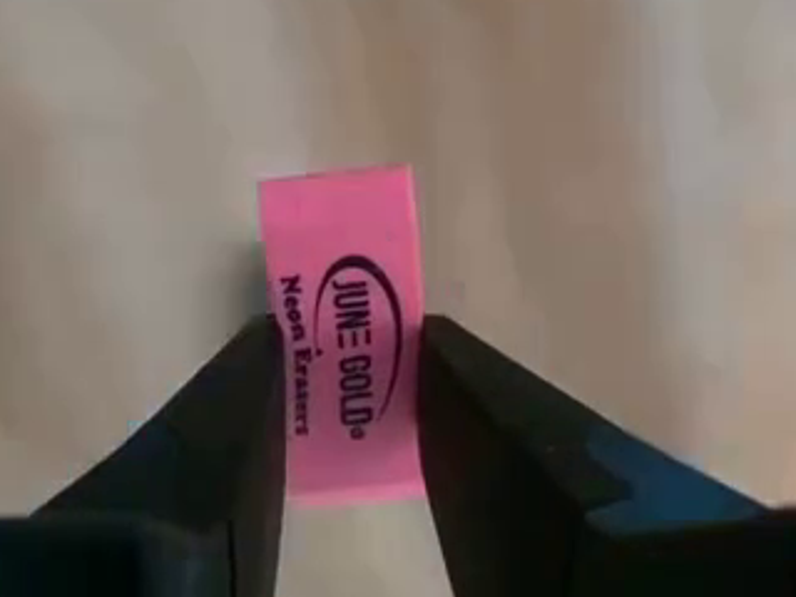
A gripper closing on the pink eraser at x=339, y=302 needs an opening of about 1.7 centimetres.
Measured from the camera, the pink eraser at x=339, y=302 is 9.6 centimetres away.
